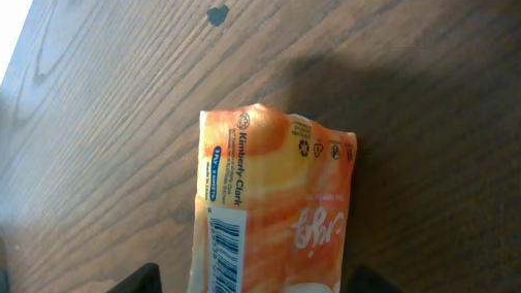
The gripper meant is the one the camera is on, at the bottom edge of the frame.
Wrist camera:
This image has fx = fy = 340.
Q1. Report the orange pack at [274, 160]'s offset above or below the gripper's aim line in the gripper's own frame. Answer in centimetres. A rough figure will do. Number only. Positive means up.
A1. +4

